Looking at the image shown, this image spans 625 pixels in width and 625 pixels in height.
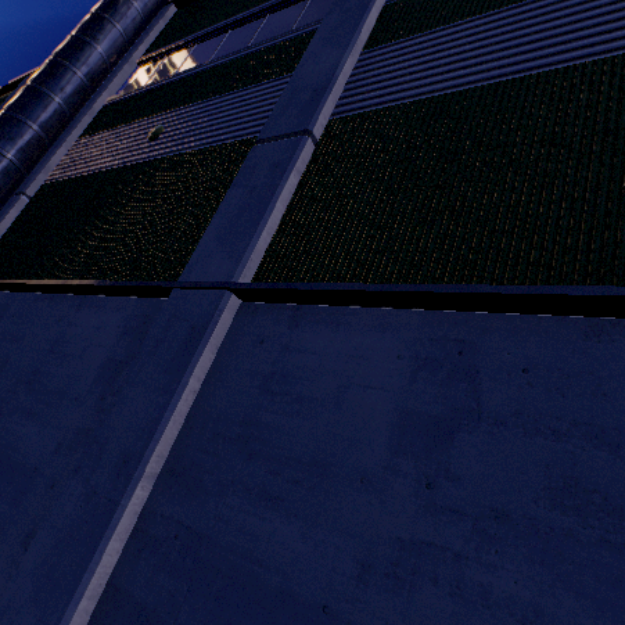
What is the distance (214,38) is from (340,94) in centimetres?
638

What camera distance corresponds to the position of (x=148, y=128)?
375 inches

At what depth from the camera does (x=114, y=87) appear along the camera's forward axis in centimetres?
1230

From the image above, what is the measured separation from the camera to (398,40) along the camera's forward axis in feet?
21.6

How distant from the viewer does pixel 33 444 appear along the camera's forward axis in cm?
541

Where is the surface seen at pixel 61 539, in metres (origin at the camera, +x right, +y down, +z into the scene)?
(-2.29, 2.10, 4.03)

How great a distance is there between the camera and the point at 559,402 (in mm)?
2862

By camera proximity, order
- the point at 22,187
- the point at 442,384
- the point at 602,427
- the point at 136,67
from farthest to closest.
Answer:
the point at 136,67 > the point at 22,187 > the point at 442,384 > the point at 602,427

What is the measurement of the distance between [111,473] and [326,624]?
2500mm

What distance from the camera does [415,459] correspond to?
3.11 m

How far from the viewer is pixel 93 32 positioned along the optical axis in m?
10.4

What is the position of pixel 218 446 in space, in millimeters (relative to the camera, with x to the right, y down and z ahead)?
(-859, 1246, 4034)

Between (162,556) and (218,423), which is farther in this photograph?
(218,423)

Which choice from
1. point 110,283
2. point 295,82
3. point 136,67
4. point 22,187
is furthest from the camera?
point 136,67

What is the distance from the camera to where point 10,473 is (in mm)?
5317

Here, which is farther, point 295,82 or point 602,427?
point 295,82

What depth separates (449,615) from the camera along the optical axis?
249 cm

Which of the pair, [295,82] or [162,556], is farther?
[295,82]

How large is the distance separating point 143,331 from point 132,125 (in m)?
6.47

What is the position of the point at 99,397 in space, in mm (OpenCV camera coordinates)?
(-2523, 1022, 5312)

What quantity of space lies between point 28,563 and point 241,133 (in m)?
6.29

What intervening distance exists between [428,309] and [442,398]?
84 cm

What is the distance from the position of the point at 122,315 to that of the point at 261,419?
3.08 m
